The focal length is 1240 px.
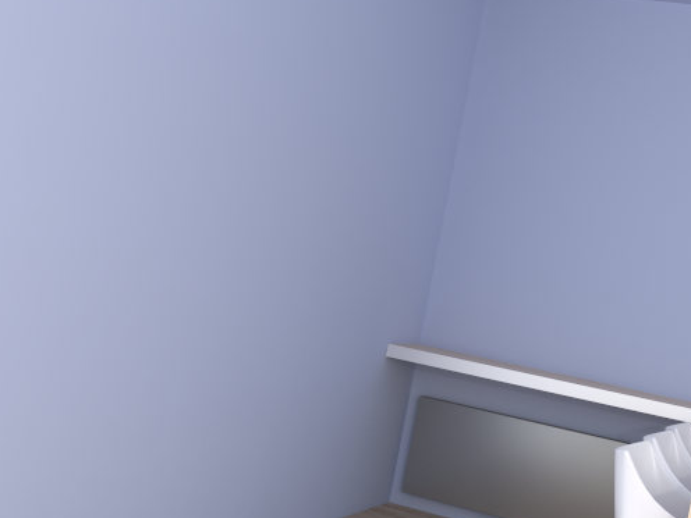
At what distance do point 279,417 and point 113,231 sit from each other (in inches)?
59.8

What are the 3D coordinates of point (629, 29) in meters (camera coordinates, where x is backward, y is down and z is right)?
(-6.06, -1.11, 1.38)

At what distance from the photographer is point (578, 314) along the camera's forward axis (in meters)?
6.05

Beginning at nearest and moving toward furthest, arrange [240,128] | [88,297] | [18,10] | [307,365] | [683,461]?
1. [18,10]
2. [88,297]
3. [240,128]
4. [683,461]
5. [307,365]

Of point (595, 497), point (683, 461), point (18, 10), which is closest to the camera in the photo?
point (18, 10)

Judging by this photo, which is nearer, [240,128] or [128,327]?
[128,327]

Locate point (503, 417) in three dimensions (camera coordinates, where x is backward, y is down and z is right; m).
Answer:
(-6.08, 0.78, 0.78)

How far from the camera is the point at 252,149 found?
14.3 ft

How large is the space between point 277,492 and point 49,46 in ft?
7.84

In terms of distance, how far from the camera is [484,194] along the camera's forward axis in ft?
20.6

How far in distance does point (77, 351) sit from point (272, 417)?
1.42 meters

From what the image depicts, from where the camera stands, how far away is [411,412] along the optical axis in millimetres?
6343

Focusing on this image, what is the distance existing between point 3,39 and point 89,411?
3.81ft

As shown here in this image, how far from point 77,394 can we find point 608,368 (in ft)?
10.3

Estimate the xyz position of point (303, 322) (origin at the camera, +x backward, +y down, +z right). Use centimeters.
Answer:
(-498, 26, -17)

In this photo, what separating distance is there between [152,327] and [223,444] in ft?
2.52

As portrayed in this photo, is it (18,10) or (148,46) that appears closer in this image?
(18,10)

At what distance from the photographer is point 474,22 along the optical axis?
6249 mm

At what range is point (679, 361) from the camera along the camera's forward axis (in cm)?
585

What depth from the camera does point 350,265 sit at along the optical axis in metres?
5.33

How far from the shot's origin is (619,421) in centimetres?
593

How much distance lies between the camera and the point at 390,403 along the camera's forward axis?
6110 millimetres
